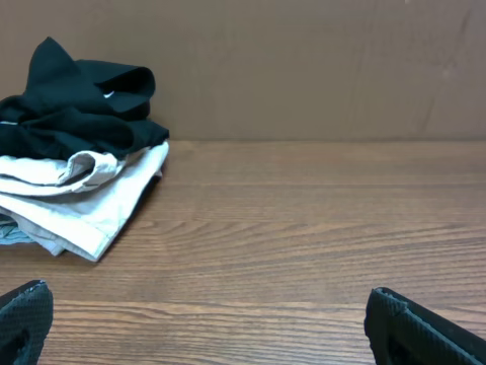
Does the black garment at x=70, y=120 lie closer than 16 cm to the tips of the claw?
no
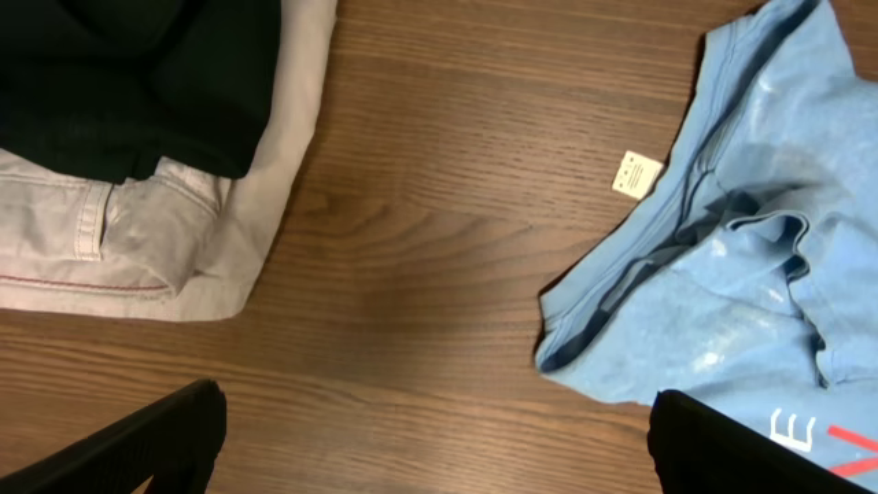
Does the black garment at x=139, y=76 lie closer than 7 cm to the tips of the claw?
no
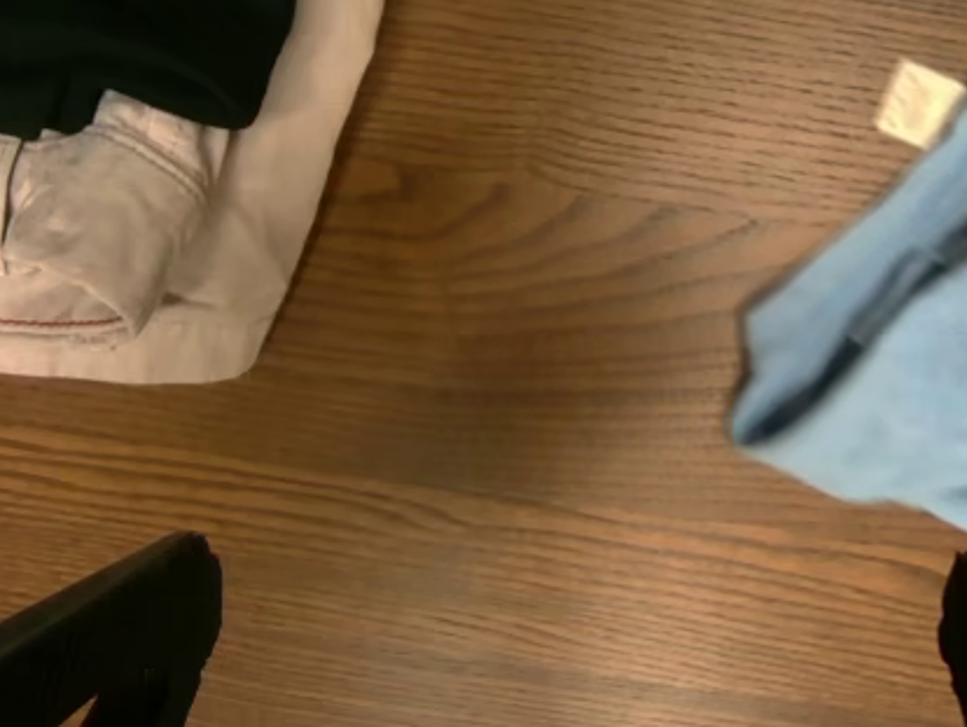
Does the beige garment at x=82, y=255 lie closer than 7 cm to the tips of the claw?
no
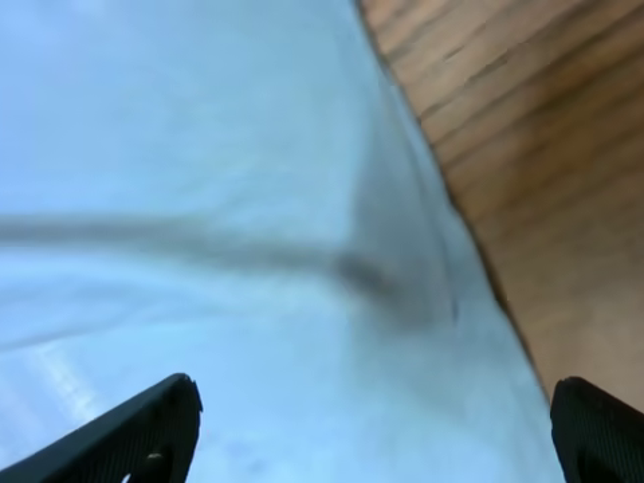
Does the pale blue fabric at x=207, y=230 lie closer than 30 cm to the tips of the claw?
yes
